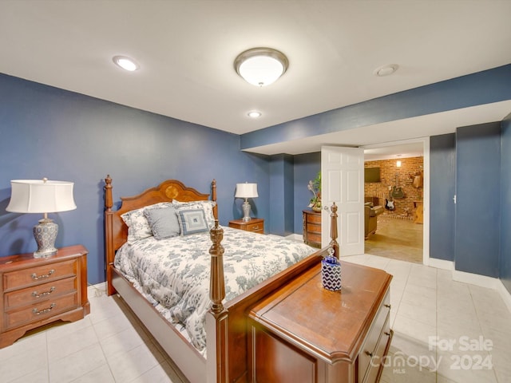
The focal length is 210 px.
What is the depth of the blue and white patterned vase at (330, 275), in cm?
137.3
